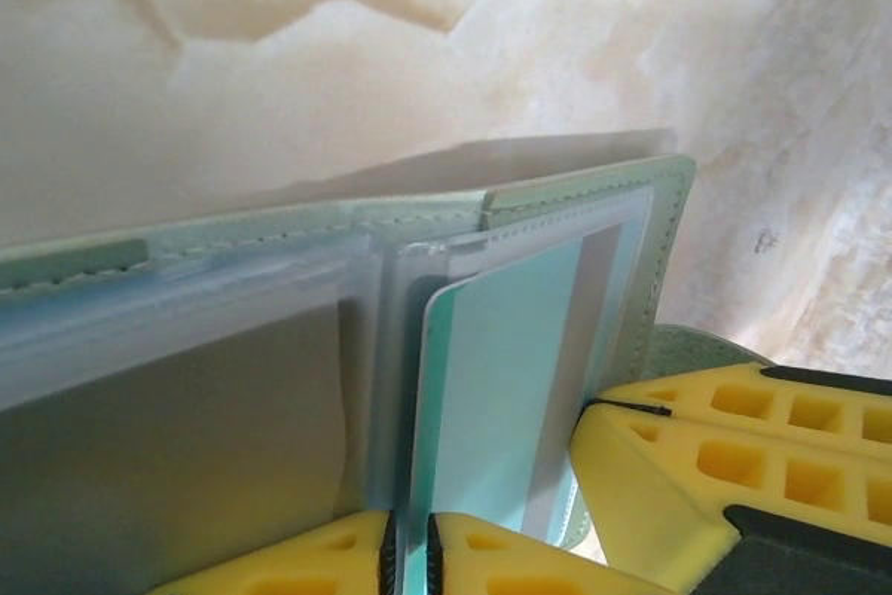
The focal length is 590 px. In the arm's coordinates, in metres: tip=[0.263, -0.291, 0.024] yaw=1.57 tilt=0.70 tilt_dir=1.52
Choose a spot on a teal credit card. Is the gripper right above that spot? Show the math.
Teal credit card: at (498, 394)
Where the gripper would land: (399, 527)
Error right in the picture ≈ 0.024 m
Error up in the picture ≈ 0.015 m
Picture right, in the arm's axes = (cos(yaw), sin(yaw)) = (cos(1.57), sin(1.57)) = (0.001, 1.000)
Picture up, in the arm's axes = (-sin(yaw), cos(yaw)) = (-1.000, 0.001)
Move = error right * picture right + error up * picture up = 0.024 * (0.001, 1.000) + 0.015 * (-1.000, 0.001) = (-0.015, 0.024) m
Target = tip + move = (0.263, -0.291) + (-0.015, 0.024) = (0.248, -0.267) m
Length of the move = sqrt((-0.015)^2 + 0.024^2) = 0.028 m
Lined up (within 0.02 m)? 0.028 >= 0.02, so no
